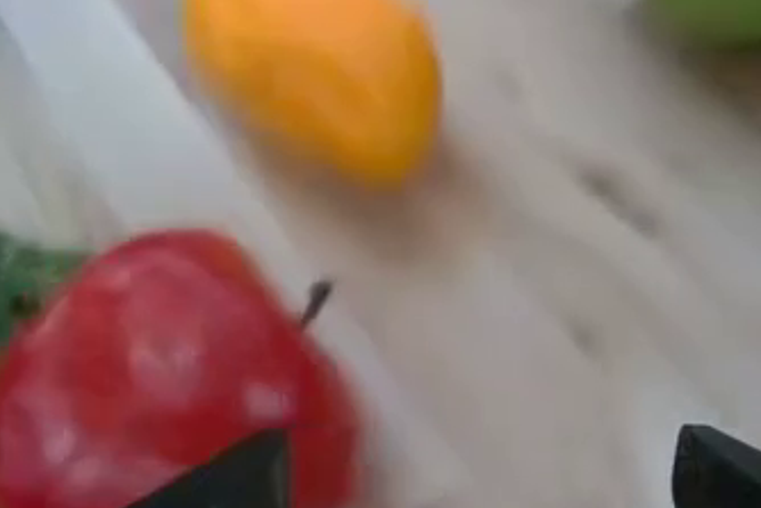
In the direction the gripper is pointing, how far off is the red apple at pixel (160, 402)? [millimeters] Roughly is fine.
Approx. 27 mm.
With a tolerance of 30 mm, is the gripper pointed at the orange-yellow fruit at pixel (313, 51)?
no
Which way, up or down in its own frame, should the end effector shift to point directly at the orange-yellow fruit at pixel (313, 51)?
Up.
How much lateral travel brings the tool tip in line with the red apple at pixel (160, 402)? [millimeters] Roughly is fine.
58 mm left.
